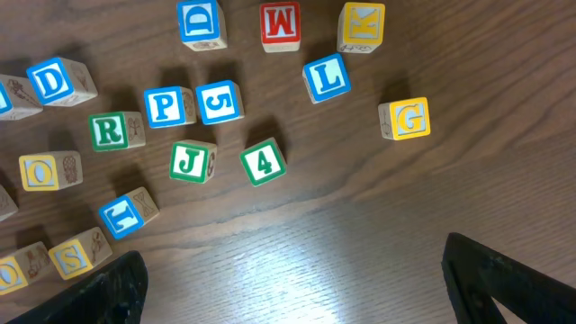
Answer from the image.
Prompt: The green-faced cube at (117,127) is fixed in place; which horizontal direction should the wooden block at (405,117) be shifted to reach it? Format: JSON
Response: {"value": "left"}

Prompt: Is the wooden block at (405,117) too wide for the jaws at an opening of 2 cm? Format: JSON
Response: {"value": true}

